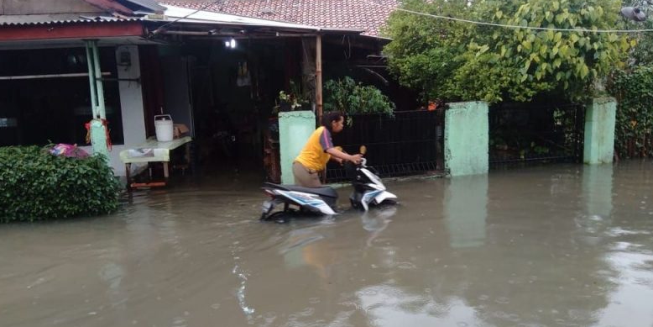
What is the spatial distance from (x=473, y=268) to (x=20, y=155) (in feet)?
20.5

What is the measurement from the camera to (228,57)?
1471cm

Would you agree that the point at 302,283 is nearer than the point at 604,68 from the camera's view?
Yes

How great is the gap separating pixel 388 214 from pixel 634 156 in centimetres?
729

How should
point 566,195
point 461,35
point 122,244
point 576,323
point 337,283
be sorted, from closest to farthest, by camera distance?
point 576,323 → point 337,283 → point 122,244 → point 566,195 → point 461,35

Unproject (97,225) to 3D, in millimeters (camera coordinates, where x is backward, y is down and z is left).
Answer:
(-6930, 833, 3067)

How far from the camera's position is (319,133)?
22.3 ft

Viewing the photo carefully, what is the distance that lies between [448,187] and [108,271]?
5.66 meters

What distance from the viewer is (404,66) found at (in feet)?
33.5

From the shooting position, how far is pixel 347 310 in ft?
13.3

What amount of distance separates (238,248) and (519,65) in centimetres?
642

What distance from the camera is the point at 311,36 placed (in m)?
8.72

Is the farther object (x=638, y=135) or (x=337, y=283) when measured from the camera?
(x=638, y=135)

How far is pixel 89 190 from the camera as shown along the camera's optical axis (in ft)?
23.8

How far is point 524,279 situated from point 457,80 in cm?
581

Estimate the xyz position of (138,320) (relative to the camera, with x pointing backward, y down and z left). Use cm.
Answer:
(-398, 121, 144)

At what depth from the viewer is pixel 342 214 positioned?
23.2 feet

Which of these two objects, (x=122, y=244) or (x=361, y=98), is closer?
(x=122, y=244)

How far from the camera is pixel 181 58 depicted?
12539mm

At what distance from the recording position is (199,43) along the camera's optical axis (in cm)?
1133

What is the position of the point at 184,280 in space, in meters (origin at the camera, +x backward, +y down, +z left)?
(-4.82, 1.09, 1.33)

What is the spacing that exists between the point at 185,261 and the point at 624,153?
32.6ft

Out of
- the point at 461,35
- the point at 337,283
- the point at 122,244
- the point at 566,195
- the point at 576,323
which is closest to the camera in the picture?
the point at 576,323
